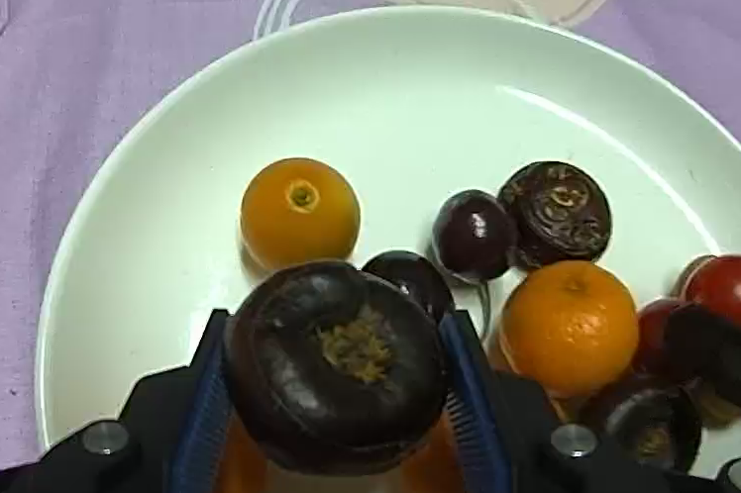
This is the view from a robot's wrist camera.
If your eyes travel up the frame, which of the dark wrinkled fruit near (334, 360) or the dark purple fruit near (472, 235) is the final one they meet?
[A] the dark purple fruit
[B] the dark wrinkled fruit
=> A
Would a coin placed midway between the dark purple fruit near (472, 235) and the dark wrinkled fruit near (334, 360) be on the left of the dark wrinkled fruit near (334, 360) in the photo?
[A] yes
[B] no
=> B
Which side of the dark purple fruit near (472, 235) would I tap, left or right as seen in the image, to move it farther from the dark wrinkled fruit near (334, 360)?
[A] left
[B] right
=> A
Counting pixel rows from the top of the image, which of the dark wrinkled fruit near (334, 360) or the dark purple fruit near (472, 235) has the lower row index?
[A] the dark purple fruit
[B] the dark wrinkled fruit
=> A
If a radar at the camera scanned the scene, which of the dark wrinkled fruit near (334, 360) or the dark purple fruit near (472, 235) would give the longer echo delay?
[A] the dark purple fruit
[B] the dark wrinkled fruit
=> A
